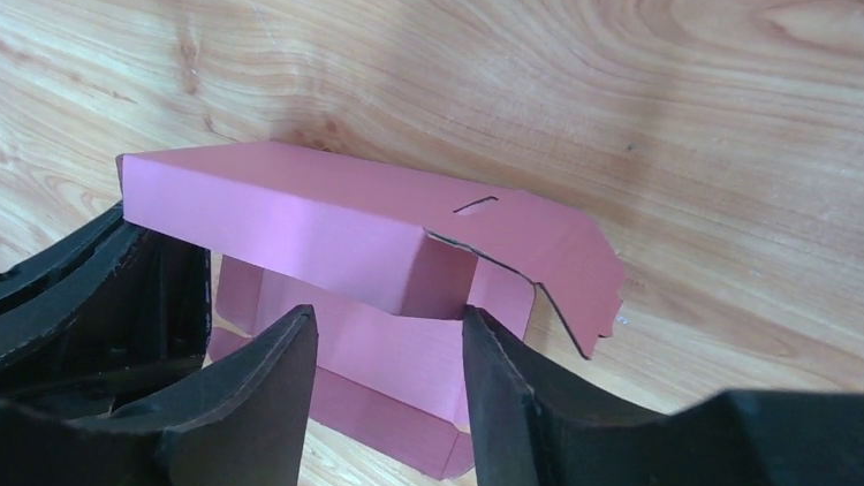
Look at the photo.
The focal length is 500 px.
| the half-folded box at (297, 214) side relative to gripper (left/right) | left |
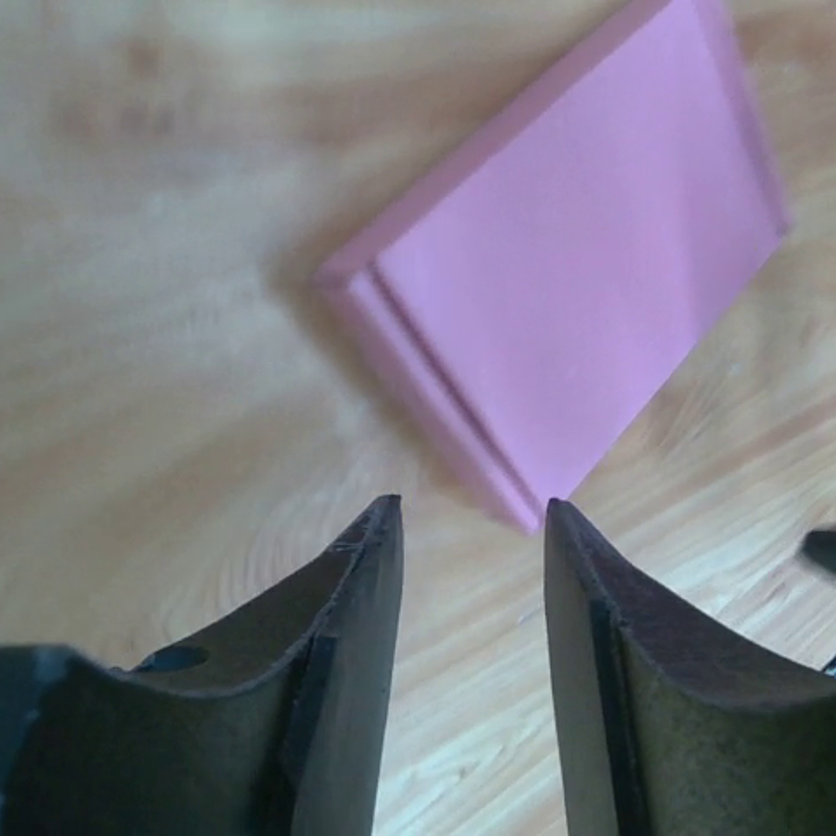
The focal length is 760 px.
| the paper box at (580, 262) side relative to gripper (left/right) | right |
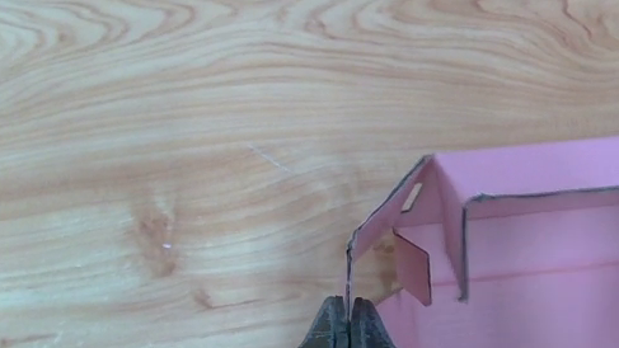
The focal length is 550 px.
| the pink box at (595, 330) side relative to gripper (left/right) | right |
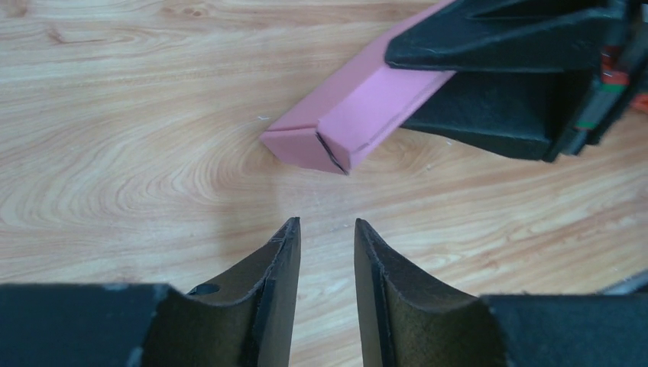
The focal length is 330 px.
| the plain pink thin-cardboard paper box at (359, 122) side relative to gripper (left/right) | right |
